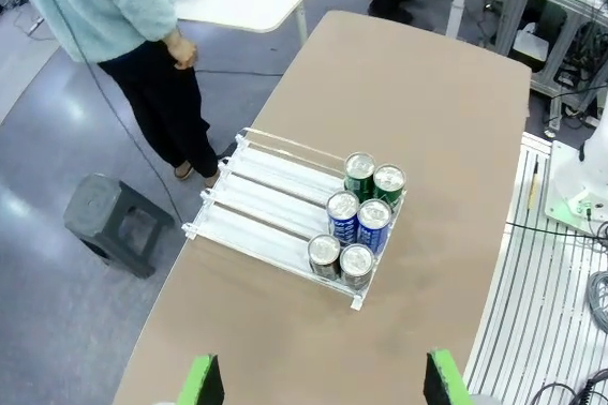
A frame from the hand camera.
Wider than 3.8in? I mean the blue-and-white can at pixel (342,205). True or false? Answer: False
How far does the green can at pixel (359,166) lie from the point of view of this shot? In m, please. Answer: It's roughly 0.630m from the lens.
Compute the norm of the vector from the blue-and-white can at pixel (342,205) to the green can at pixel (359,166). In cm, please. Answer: Approximately 7.7cm.
